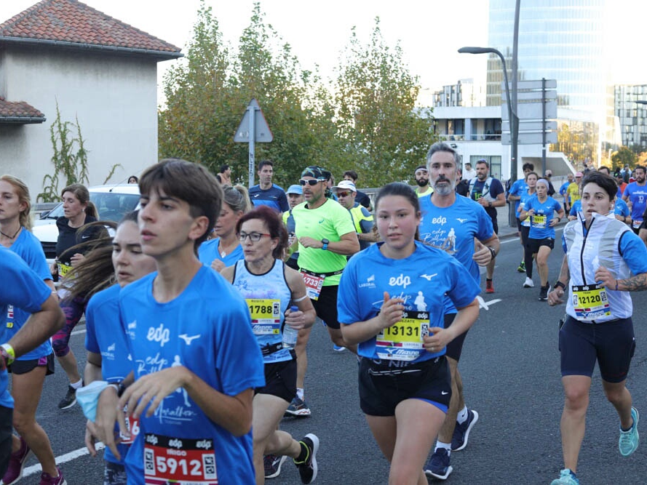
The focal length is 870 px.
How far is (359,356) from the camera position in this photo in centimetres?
428

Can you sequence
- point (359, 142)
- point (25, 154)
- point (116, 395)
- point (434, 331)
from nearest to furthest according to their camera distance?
point (116, 395) < point (434, 331) < point (25, 154) < point (359, 142)

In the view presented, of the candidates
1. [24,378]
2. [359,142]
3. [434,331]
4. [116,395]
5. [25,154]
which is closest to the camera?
[116,395]

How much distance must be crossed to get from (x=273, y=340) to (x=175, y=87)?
30633mm

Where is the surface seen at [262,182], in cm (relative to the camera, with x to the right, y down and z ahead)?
(-96, -93, 1367)

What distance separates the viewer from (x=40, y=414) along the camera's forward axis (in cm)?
708

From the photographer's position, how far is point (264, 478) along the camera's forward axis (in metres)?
5.10

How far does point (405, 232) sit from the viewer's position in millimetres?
4131

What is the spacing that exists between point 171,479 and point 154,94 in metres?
29.2

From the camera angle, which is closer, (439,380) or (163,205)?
(163,205)

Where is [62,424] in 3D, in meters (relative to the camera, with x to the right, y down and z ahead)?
(-2.01, 1.40, 6.76)

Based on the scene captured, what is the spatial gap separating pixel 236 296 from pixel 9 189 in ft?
10.9

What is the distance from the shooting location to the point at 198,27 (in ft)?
124

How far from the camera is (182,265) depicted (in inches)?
105

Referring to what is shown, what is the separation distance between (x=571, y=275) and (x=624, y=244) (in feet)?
1.25

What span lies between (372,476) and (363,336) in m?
1.81

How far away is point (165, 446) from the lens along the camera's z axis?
277 cm

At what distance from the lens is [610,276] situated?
517 cm

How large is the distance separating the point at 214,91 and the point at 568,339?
1058 inches

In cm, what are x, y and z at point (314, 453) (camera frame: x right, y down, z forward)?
(-5, 129, 535)

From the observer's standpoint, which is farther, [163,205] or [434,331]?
[434,331]

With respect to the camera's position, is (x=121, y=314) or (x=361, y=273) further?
(x=361, y=273)

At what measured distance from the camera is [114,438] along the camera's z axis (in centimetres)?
260
